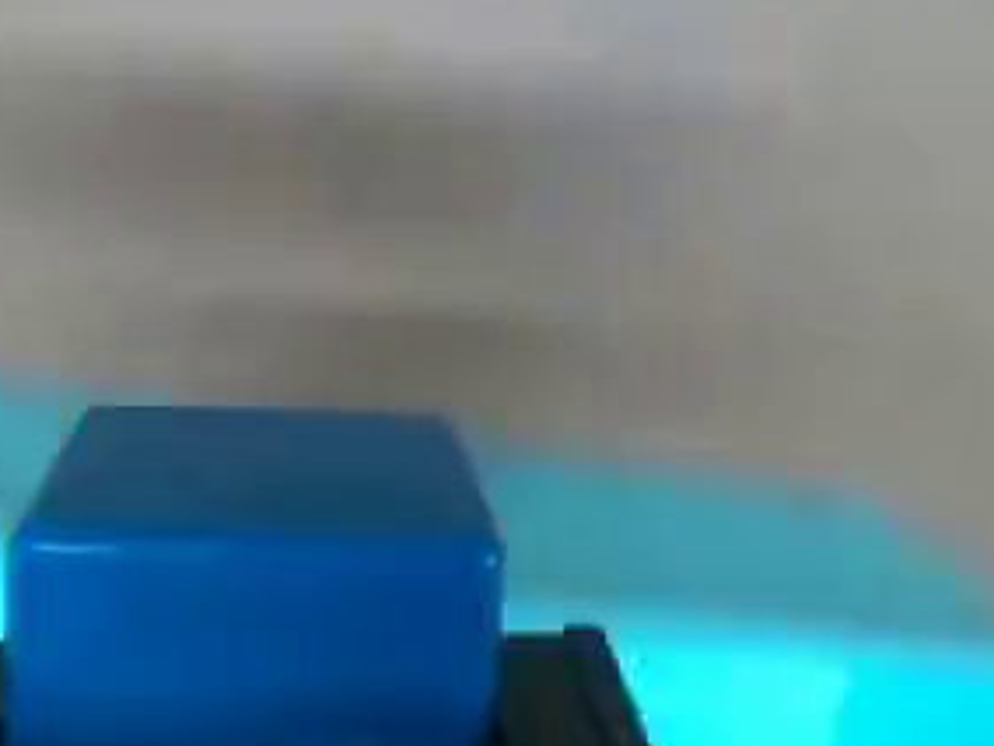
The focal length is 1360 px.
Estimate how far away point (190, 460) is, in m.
0.142
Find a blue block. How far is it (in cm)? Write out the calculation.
Position in the image: (250, 597)
Opposite edges: (9, 689), (488, 701)
Apparent size = √((488 - 9)² + (701 - 689)²) = 479 px
Real size ≈ 4.3 cm
Distance from the camera = focal length · real size / apparent size = 1360 · 4.3 / 479 = 12.2 cm
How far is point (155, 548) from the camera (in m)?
0.118
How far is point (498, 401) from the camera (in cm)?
32.8
